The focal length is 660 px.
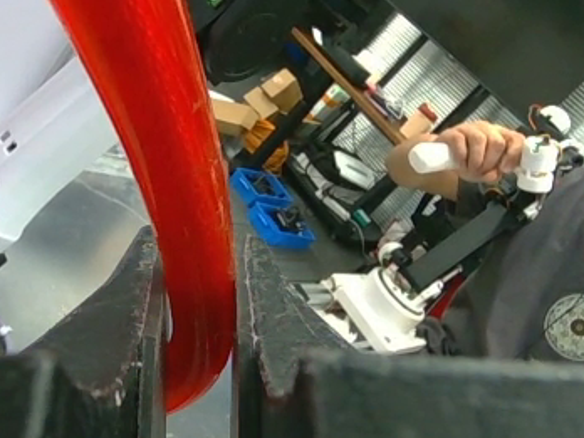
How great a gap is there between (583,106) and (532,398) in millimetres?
4076

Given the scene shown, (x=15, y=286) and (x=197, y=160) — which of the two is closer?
(x=197, y=160)

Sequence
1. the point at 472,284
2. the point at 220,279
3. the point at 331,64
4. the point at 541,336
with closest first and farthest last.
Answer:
the point at 220,279 → the point at 541,336 → the point at 472,284 → the point at 331,64

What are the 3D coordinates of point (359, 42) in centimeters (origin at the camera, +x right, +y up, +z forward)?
(41.9, 110.3, 413.0)

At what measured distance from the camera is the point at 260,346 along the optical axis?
0.084 meters

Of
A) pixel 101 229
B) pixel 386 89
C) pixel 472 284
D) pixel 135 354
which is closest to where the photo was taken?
pixel 135 354

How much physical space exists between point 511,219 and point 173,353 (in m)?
1.041

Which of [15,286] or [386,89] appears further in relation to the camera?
[386,89]

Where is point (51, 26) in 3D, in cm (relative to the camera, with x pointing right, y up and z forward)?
(-28.4, 22.8, 73.7)

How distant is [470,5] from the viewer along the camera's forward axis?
13.010ft

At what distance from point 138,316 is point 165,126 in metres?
0.028

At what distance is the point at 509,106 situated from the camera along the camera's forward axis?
12.540ft

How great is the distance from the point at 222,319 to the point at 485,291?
1067 mm

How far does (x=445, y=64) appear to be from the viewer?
3.966 metres

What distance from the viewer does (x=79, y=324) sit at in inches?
3.49

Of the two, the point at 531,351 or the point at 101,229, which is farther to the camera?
the point at 531,351

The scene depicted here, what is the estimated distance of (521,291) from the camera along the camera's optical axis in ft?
3.569

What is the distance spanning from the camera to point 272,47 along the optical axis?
43.4cm

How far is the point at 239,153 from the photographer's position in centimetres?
369.5

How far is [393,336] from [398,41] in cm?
330.4

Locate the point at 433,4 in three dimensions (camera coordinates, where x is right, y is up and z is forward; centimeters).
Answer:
(85.7, 131.1, 405.1)

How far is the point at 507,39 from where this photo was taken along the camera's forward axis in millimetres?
3863

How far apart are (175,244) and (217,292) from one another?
0.015 metres
